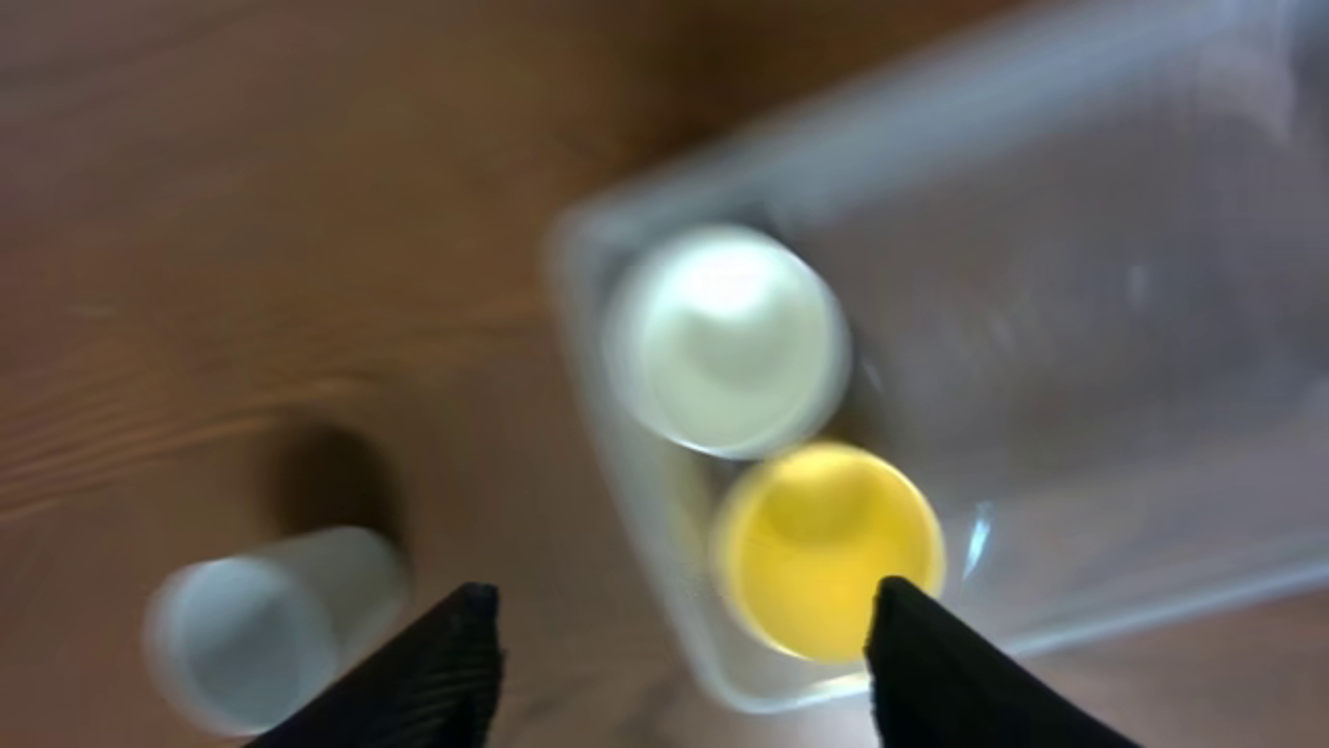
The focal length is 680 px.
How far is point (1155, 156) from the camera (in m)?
0.28
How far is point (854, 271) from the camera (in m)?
0.31
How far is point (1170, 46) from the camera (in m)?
0.28
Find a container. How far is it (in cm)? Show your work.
Pixel: (1045, 198)
Endpoints: (918, 58), (1056, 647)
Apparent size = √((1056 − 918)² + (647 − 58)²) = 605 px
Physical size ≈ 27.4 cm
Distance from the camera = focal length × physical size / apparent size = 680 × 27.4 / 605 = 30.8 cm
